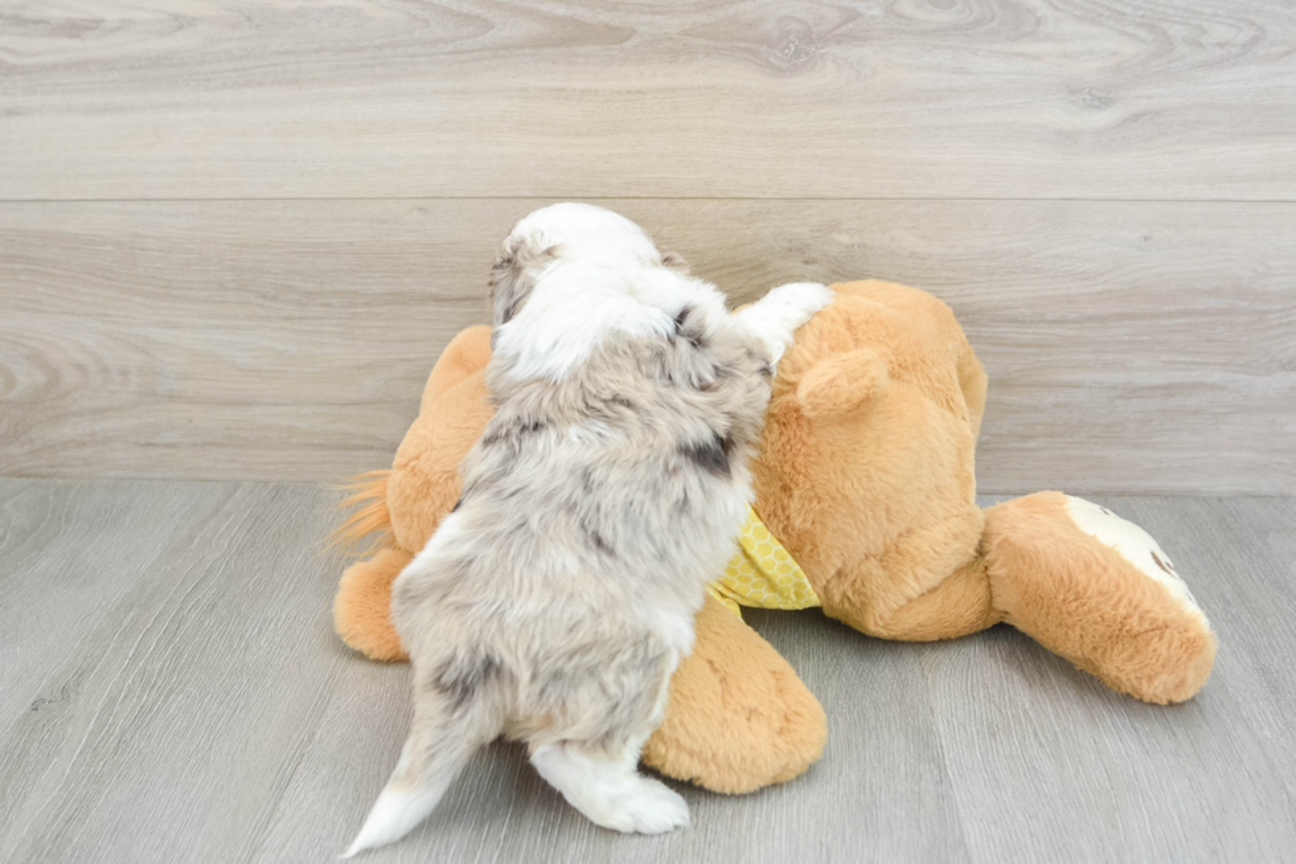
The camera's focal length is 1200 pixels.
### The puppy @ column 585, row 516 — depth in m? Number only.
0.585

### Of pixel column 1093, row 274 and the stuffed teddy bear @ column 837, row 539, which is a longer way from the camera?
pixel column 1093, row 274

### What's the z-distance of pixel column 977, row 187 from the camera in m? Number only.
0.771

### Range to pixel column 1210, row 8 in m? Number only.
0.722

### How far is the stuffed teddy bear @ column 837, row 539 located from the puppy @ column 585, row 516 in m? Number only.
0.164

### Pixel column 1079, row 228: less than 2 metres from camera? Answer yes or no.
Yes

